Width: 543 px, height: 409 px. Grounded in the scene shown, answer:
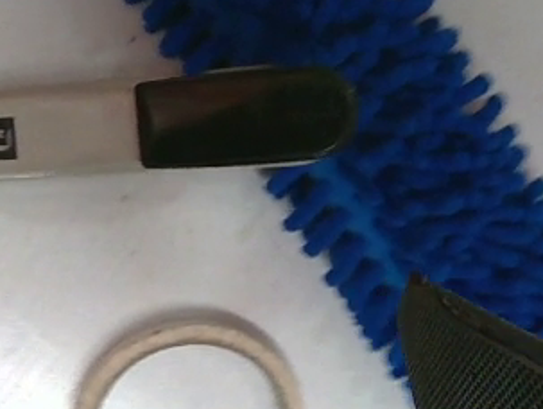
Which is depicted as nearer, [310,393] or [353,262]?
[353,262]

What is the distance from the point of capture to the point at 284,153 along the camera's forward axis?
204mm

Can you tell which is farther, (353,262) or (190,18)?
(353,262)

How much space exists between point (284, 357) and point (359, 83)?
0.374 ft

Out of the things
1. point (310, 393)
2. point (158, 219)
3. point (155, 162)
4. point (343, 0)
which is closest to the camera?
point (155, 162)

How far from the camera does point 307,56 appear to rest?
24.9 centimetres

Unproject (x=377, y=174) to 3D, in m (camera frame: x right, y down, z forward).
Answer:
(0.038, -0.011, 0.265)

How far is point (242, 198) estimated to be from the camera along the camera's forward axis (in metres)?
0.280

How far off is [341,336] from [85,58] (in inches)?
5.98

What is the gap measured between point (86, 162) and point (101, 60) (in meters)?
0.066

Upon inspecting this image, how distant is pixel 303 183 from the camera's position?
0.893 ft

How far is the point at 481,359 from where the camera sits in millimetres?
112

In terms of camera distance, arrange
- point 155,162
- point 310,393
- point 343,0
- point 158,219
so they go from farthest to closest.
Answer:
point 310,393 > point 158,219 > point 343,0 > point 155,162

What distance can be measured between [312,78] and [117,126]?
58 millimetres

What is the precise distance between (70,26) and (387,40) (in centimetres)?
11.5

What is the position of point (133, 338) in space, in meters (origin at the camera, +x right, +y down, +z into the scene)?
(-0.053, 0.051, 0.266)

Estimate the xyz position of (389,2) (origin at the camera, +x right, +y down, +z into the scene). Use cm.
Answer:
(4.1, -7.1, 25.5)

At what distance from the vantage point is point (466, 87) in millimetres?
269

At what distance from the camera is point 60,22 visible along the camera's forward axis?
253 millimetres

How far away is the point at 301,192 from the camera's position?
273mm

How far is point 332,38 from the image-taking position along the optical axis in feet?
0.812

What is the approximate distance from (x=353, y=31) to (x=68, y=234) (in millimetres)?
127

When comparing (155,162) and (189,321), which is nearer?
(155,162)
